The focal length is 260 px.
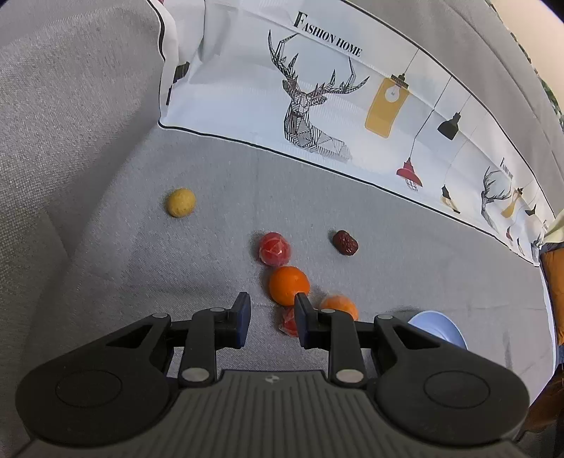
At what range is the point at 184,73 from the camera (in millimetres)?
290

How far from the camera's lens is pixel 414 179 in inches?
18.51

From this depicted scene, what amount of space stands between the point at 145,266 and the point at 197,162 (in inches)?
5.33

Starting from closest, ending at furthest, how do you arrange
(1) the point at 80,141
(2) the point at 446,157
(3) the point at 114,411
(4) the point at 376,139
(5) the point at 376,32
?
(3) the point at 114,411
(1) the point at 80,141
(5) the point at 376,32
(4) the point at 376,139
(2) the point at 446,157

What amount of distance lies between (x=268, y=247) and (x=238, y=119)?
206mm

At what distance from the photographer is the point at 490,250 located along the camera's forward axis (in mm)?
509

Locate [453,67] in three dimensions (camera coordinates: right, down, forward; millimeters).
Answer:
(344, -323, 336)

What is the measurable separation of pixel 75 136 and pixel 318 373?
0.523 ft

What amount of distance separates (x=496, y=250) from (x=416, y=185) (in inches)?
14.39

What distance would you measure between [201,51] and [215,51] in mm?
20

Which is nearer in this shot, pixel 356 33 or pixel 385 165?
pixel 356 33

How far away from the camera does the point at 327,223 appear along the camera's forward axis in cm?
31.8

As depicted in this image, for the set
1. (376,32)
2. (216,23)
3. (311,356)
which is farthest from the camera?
(376,32)

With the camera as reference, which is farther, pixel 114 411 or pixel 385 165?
pixel 385 165

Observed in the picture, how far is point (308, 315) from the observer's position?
10.7 centimetres

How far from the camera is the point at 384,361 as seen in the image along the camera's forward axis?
75mm

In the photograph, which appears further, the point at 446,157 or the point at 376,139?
the point at 446,157

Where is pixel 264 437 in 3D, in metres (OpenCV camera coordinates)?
(-0.002, 0.040, 0.041)

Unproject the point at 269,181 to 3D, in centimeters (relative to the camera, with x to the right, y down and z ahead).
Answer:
(-0.6, -6.5, 31.2)

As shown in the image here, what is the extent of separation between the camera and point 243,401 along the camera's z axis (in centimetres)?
5.1

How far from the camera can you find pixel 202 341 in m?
0.077

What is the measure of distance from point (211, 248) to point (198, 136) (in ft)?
0.503

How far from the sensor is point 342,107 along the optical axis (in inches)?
15.82
